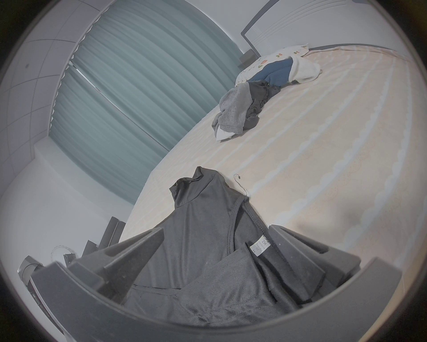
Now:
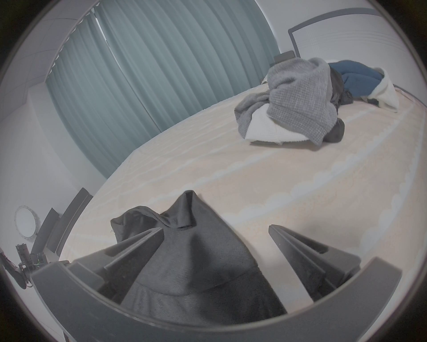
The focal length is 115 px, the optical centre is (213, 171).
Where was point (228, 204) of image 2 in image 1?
[212, 165]
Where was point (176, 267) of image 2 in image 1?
[199, 187]
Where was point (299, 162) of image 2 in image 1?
[234, 142]
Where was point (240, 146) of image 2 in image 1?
[217, 144]
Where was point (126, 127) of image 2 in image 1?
[138, 155]
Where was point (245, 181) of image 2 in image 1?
[217, 156]
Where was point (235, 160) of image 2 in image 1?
[214, 150]
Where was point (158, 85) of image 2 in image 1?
[154, 114]
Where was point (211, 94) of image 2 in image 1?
[198, 108]
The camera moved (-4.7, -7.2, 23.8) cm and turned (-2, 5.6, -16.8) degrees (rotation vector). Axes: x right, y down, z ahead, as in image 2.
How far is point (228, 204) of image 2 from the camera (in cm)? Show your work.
In image 1: (212, 165)
Lens distortion: small
Corrected for the turn = (212, 165) rotated by (2, -5.6, 16.8) degrees = (203, 159)
Parallax in y = 159 - 204 = -45 px
Pixels from centre = 159 - 171 = -12 px
Depth = (focal length × move down - pixels from centre × move ahead) / parallax = (115 × (-7.2) - (-12) × 23.8) / (-45) = (-828 - (-285.6)) / (-45) = -542.4 / (-45) = 12.1 cm
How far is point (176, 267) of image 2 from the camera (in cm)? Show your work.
In image 1: (199, 187)
Lens distortion: too large to triangulate
Depth ≈ 8.7 cm
